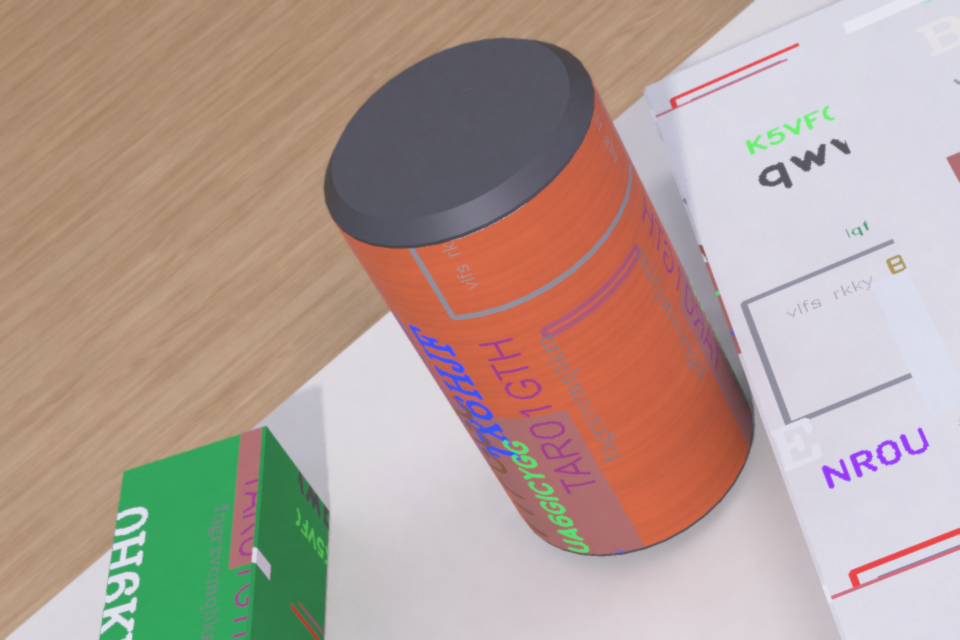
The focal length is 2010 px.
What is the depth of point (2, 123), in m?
2.520
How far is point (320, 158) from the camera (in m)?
2.186
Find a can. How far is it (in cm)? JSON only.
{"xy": [542, 293], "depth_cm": 44.2}
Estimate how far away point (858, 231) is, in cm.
50.2
